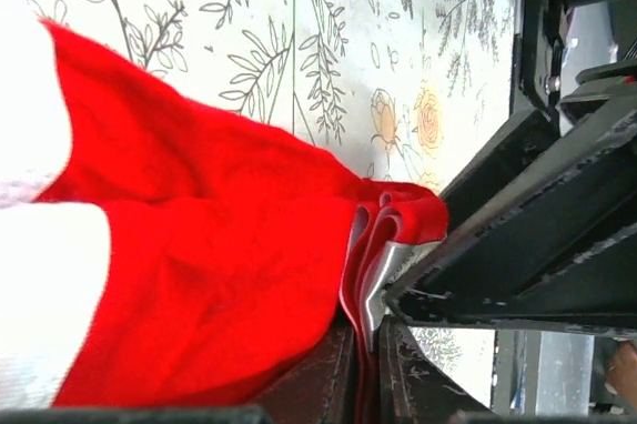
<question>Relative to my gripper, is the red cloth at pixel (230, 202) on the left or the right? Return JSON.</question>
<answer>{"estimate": "left"}</answer>
